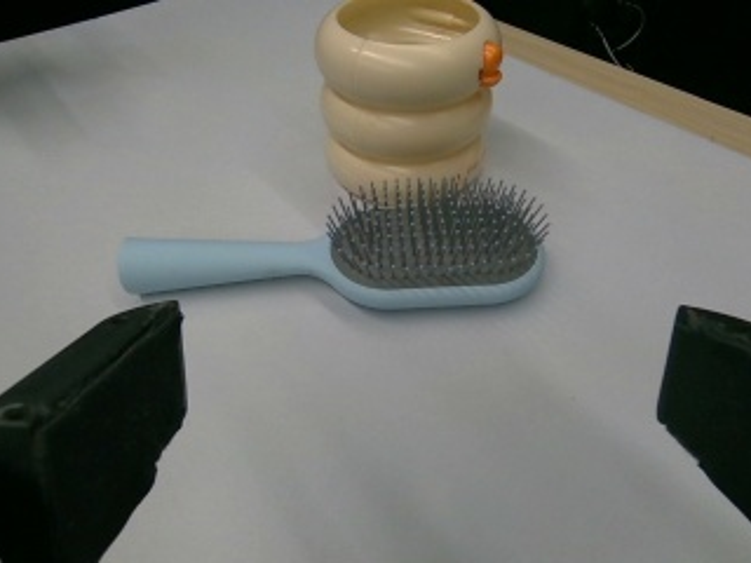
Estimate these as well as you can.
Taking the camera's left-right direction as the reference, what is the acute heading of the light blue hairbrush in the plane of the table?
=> 5 deg.
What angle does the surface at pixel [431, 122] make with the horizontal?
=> 75 deg.
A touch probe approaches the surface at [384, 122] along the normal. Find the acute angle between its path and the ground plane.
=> 16 deg.
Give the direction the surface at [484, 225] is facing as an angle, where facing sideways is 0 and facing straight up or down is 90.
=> 87 deg.
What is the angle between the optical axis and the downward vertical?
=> 42 deg.
